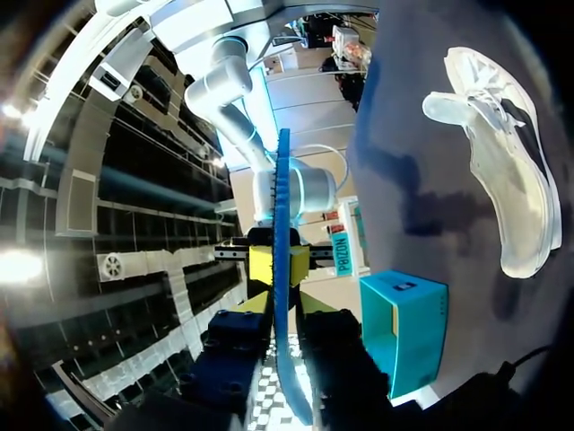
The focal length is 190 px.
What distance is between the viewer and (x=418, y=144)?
0.335 m

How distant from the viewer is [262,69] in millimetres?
1532

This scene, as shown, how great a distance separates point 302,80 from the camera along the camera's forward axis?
2214 millimetres

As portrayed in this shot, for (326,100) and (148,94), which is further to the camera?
(148,94)

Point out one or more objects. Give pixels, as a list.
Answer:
- insole [282,198]

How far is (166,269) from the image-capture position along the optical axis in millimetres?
3802

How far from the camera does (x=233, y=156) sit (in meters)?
2.007

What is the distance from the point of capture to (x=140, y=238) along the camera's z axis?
3.337 meters

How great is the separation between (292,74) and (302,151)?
4.777 ft

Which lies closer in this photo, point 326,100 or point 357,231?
point 357,231

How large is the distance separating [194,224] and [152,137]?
281.3 centimetres

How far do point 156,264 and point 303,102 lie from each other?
4363mm

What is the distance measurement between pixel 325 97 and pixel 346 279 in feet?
8.223

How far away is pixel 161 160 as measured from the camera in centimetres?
392.3

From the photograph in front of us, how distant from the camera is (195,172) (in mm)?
5223

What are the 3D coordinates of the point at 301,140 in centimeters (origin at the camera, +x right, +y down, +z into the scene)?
(20.1, -96.5, 216.0)

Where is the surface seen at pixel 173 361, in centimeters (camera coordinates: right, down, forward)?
(-264.8, 334.9, 295.7)
